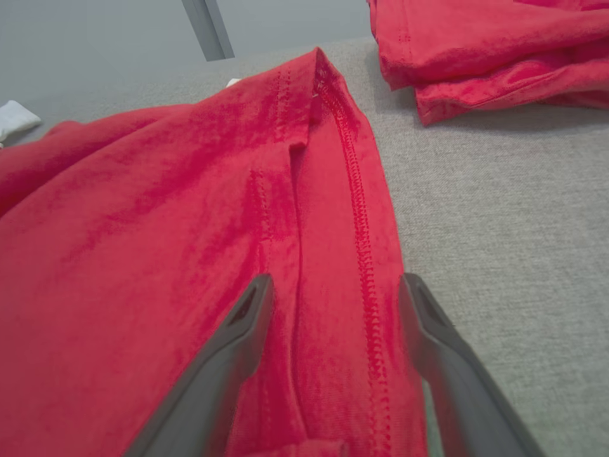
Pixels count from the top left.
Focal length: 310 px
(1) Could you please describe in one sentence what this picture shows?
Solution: A gripper's two dark fingers are held over red fabric with visible stitching on a grey surface, with more folded red fabric at the top right.
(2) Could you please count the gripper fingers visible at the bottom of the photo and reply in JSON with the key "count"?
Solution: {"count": 2}
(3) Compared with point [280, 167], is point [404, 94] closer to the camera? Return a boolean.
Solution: false
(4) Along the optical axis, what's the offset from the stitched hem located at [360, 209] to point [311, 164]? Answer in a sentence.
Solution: It's 2.2 centimeters farther away.
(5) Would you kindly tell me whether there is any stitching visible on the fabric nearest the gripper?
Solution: Yes, lines of stitching are visible on the fabric.
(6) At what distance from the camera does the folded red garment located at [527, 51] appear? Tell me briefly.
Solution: Approximately 13.6 centimeters.
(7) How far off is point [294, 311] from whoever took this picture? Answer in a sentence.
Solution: That's 10.6 centimeters.
